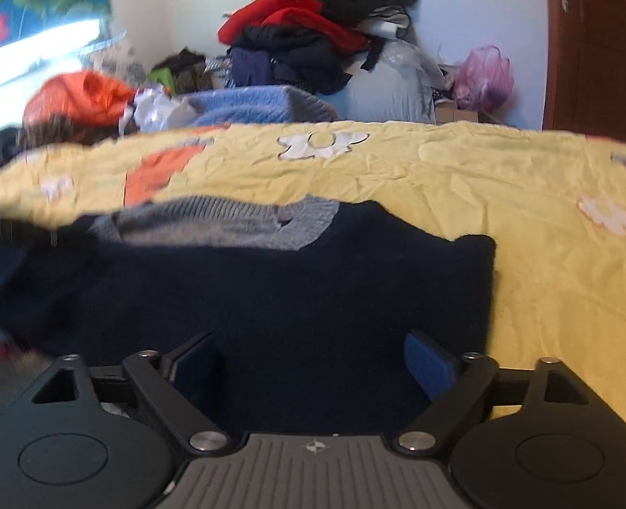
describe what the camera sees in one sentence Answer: A black two-jaw gripper is in front of a dark navy garment with a grey ribbed collar laid on a yellow patterned bed cover, with piles of clothes and bags in the background.
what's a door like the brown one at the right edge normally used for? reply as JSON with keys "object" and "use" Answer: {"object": "door", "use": "closing off or giving access to a room"}
For this image, determine the depth of the navy sweater near (271, 307). I need it in centimeters. Format: JSON Answer: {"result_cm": 16.6}
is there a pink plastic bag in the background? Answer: Yes, near the door.
